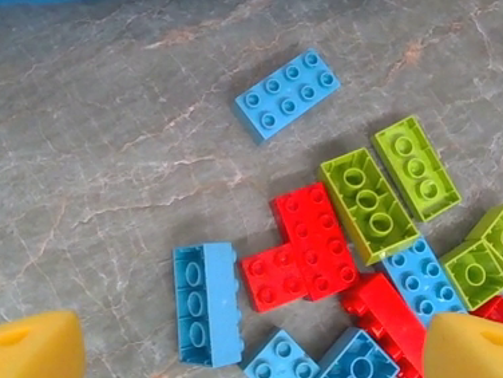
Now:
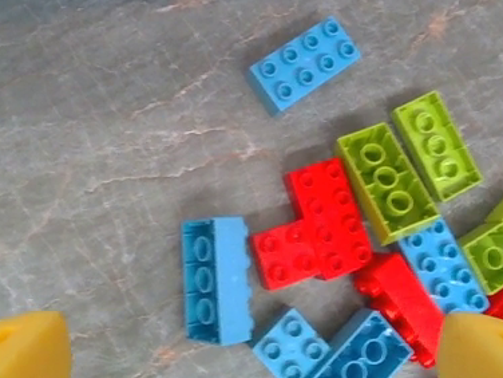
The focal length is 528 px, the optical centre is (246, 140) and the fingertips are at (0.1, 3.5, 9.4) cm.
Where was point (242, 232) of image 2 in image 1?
[231, 257]
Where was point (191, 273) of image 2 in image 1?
[183, 298]
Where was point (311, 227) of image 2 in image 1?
[297, 250]
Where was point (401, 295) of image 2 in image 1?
[386, 313]
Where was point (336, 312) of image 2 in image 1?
[324, 332]
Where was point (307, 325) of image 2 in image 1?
[296, 345]
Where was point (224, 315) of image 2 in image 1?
[215, 338]
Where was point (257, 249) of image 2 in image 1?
[246, 273]
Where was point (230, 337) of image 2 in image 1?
[222, 359]
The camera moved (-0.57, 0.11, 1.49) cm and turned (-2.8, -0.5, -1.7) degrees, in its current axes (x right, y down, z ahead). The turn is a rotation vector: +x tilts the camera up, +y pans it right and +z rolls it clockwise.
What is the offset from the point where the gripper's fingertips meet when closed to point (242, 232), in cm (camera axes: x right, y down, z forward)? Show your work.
Match in image 1: (231, 257)
Lens distortion: small
Without the rotation = (231, 257) rotated by (2.8, 0.5, 1.7) degrees = (233, 230)
Disparity in x = 233 - 242 = -9 px, too small to triangulate
Depth by eye: about 28.0 cm
Right of the camera = (x - centre x) * depth / focal length = (242 - 246) * 28.0 / 528 = -0.2 cm
Down from the camera = (y - centre y) * depth / focal length = (232 - 140) * 28.0 / 528 = 4.9 cm
From the fingertips = (right, down, depth) - fingertips = (-0.2, 4.9, 28.0) - (0.1, 3.5, 9.4) = (-0.3, 1.4, 18.6) cm
Between the fingers? no
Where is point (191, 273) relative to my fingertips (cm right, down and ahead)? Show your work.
Match in image 1: (183, 298)
Lens distortion: small
Without the rotation = (183, 298) rotated by (2.8, 0.5, 1.7) degrees = (184, 268)
Disparity in x = 184 - 191 = -7 px, too small to triangulate
Depth by eye: about 28.7 cm
Right of the camera = (x - centre x) * depth / focal length = (191 - 246) * 28.7 / 528 = -3.0 cm
Down from the camera = (y - centre y) * depth / focal length = (273 - 140) * 28.7 / 528 = 7.2 cm
From the fingertips = (right, down, depth) - fingertips = (-3.0, 7.2, 28.7) - (0.1, 3.5, 9.4) = (-3.1, 3.7, 19.3) cm
Between the fingers? no
